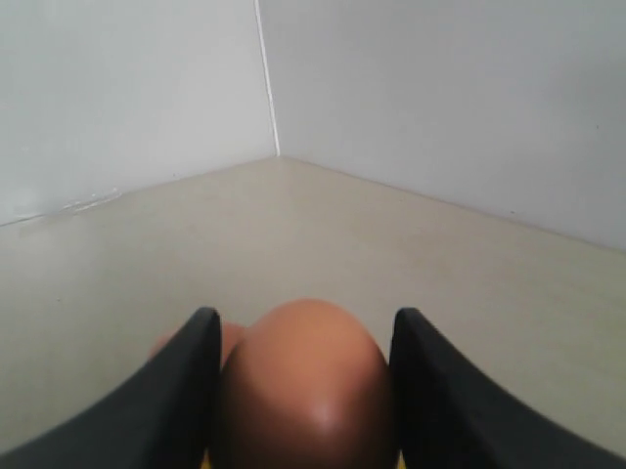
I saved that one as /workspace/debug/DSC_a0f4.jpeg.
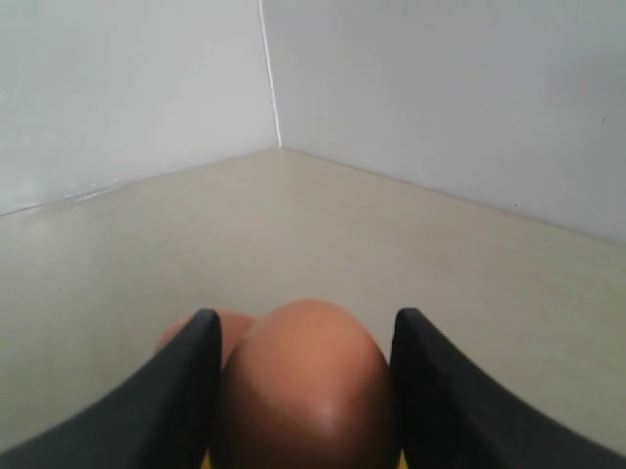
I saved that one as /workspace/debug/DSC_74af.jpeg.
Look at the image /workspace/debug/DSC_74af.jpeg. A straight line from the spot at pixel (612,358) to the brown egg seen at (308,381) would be 7.0 inches long.
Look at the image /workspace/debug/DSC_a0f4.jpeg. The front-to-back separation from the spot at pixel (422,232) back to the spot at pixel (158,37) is 8.1 inches.
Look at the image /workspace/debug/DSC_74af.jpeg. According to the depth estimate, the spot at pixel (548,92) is 12.7 inches from the camera.
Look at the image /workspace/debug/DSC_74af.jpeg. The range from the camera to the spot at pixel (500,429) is 2.8 inches.
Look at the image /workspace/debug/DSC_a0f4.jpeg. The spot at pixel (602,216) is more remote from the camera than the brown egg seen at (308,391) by 8.7 inches.
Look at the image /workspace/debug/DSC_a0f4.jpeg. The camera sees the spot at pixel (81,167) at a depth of 22.9 inches.
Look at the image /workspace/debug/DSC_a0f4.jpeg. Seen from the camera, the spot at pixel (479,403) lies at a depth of 3.1 inches.
